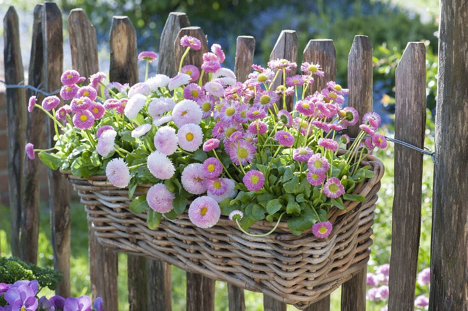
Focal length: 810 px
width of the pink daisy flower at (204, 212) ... 45mm
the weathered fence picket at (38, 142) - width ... 42mm
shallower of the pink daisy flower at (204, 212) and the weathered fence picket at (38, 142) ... The pink daisy flower
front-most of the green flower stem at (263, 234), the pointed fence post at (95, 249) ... The green flower stem
